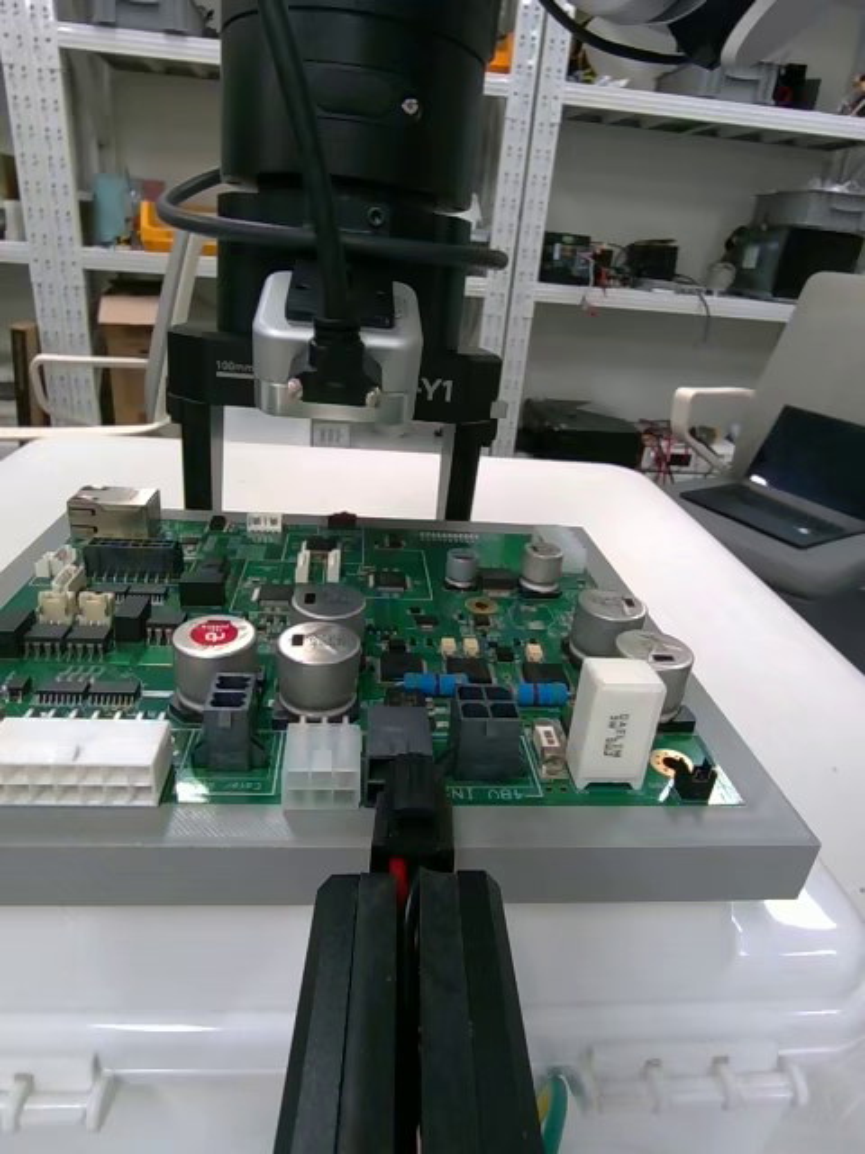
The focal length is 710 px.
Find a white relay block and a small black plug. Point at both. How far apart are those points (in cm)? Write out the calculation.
White relay block: pixel (613, 718), depth ≈ 13.3 cm
Small black plug: pixel (409, 805), depth ≈ 11.4 cm
Difference in the image plane ≈ 3.9 cm
Depth difference = 13.3 − 11.4 = 1.9 cm
Distance = √(difference in the image plane² + depth difference²) = √(3.9² + 1.9²) = 4.3 cm
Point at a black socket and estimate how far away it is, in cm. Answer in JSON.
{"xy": [399, 736], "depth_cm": 13.6}
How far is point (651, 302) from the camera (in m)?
2.430
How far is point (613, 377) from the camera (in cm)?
285.3
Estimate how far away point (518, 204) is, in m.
2.289
